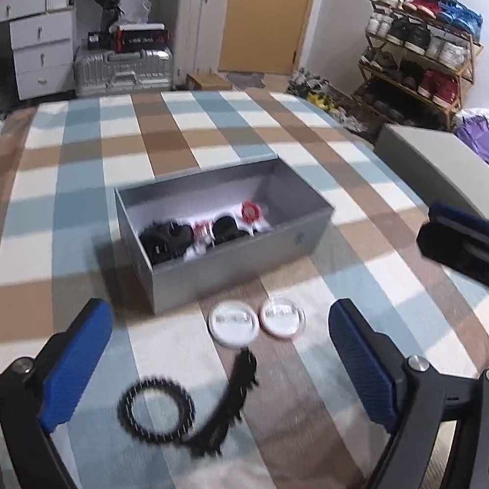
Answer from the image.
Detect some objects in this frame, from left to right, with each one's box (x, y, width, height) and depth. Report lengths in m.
- silver suitcase: [74, 48, 99, 49]; 1.184 m
- gray storage box: [115, 158, 218, 155]; 0.318 m
- black beaded bracelet: [118, 378, 77, 66]; 0.185 m
- red sneaker: [417, 70, 22, 29]; 1.120 m
- red sneaker: [433, 75, 25, 34]; 1.035 m

